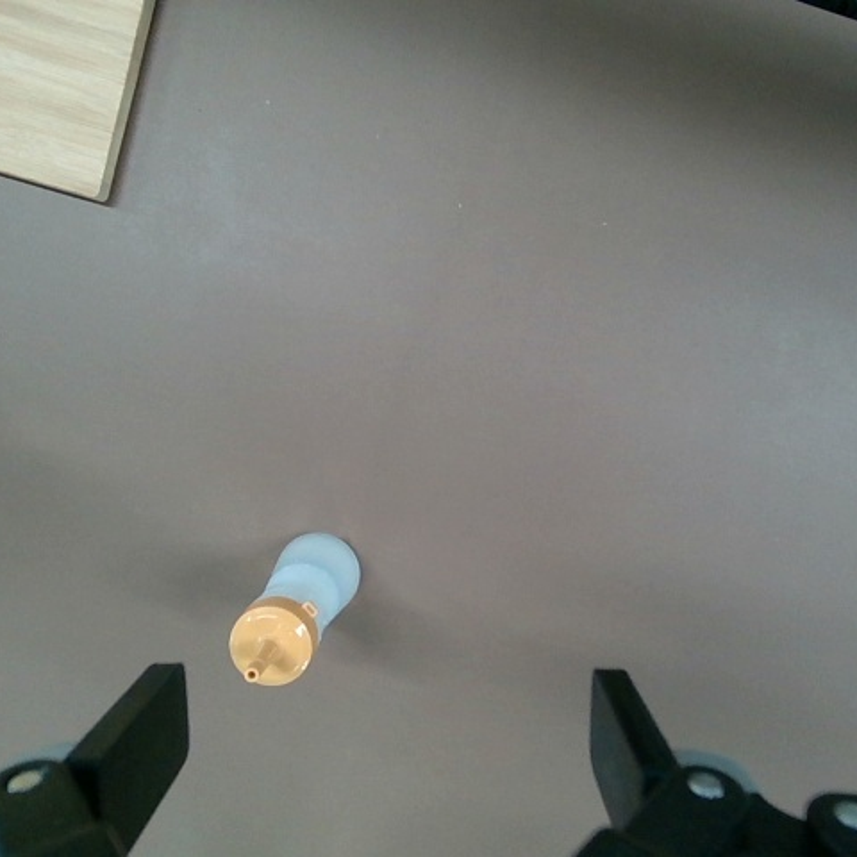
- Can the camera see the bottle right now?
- yes
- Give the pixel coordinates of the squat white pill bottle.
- No squat white pill bottle in view, so I can't say.
